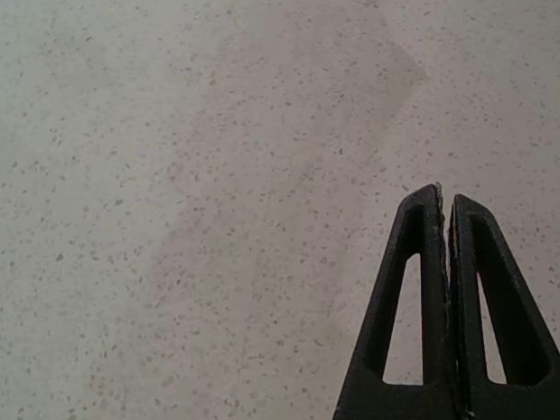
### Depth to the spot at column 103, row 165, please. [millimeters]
Its depth is about 420mm.

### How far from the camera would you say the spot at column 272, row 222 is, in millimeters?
The depth is 365mm.

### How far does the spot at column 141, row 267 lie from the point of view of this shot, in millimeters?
Its depth is about 365mm.

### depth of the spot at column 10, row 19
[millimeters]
That's 537mm.

